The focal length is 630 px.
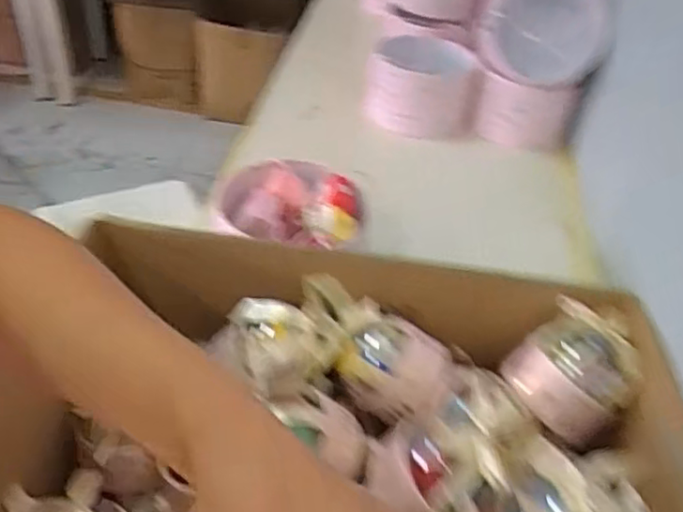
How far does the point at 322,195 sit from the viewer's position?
3.120 feet

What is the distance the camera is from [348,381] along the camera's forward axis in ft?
1.745

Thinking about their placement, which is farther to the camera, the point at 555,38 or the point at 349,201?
the point at 555,38

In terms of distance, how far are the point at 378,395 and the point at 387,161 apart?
98.1cm

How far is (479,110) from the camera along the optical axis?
4.543ft

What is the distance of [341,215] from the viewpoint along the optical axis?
93.8 centimetres

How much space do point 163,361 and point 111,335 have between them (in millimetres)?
30

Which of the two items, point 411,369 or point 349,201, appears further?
point 349,201

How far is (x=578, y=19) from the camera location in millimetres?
1290

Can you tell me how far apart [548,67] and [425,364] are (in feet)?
3.486

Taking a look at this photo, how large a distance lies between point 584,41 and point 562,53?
50 mm

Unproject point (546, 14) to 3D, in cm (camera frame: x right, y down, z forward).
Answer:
(42.5, -50.1, 131.1)

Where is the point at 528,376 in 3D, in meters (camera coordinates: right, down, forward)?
(0.154, 0.099, 0.520)

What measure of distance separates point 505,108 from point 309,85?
47.4cm

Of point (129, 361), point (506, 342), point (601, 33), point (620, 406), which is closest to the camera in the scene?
point (129, 361)

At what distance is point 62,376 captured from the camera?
27.3cm

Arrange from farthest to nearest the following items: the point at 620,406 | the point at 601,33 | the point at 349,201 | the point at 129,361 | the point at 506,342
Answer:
the point at 601,33 > the point at 349,201 > the point at 506,342 > the point at 620,406 > the point at 129,361

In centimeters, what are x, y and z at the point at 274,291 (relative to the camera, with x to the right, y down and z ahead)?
(-5.9, 3.1, 55.5)

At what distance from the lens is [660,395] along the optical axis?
1.543 feet

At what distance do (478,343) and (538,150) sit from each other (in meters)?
0.903

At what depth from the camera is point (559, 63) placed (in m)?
1.361

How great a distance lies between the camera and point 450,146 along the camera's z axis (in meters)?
1.435

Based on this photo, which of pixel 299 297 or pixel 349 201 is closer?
pixel 299 297
